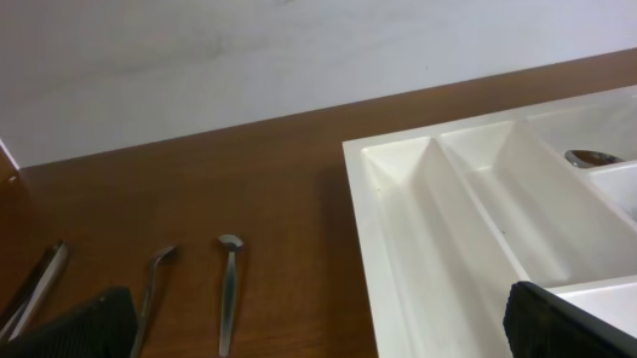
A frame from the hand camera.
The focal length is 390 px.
pixel 455,270 camera depth (cm) ... 31.4
measured depth of pixel 190,13 (cm) ... 54.6
pixel 623,221 vs pixel 405,6 farther ... pixel 405,6
estimated depth of pixel 119,119 (cm) ... 62.7
depth of pixel 314,79 (cm) ... 59.6
pixel 471,70 depth (from camera) (cm) ... 59.3
